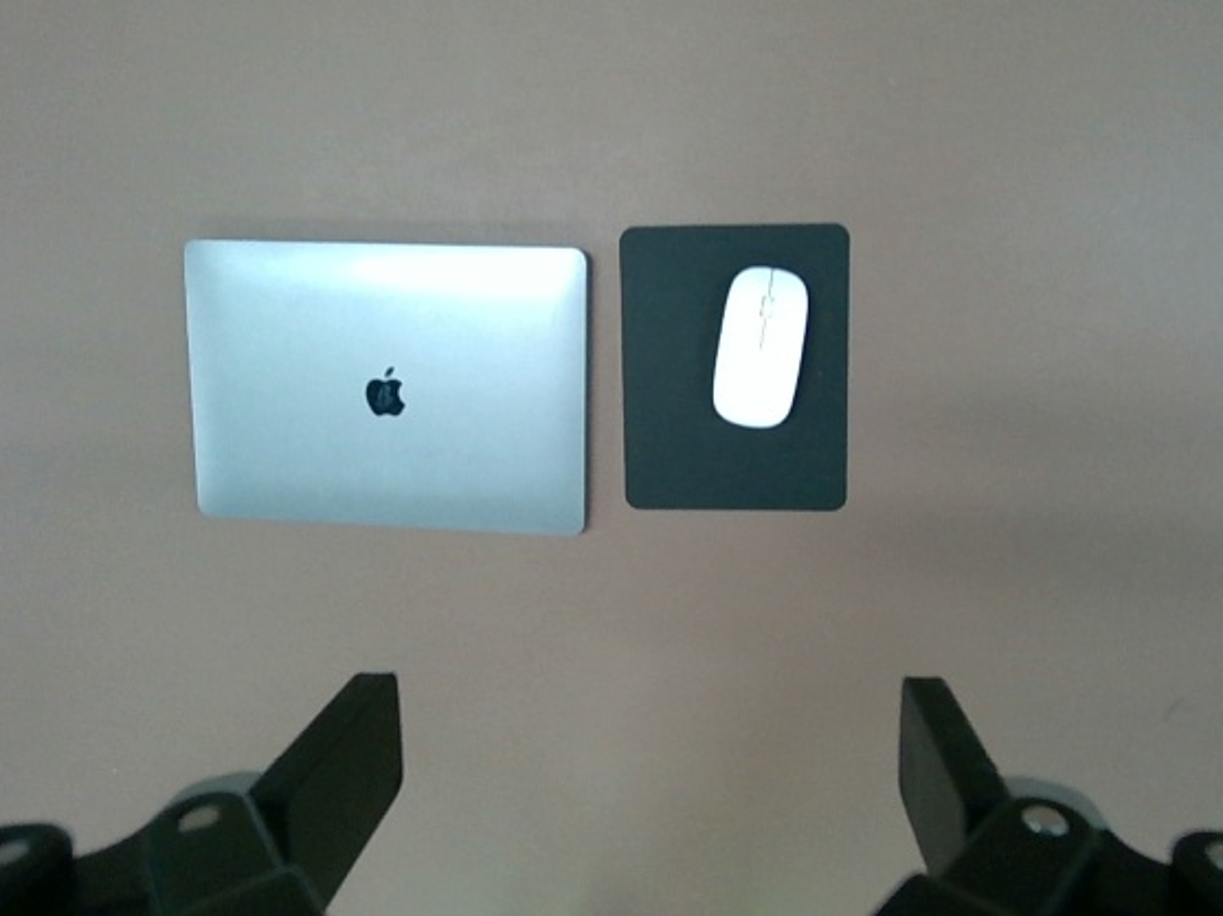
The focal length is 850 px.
Query: Nudge the white mouse at pixel (767, 302) a little leftward in the picture: are the silver laptop at pixel (380, 383) and the white mouse at pixel (767, 302) then closer together or further apart?
Result: Closer together.
Query: For a viewer looking at a mirror reflection of this photo, which item sits on the right-hand side, the silver laptop at pixel (380, 383) or the white mouse at pixel (767, 302)?
Result: The silver laptop.
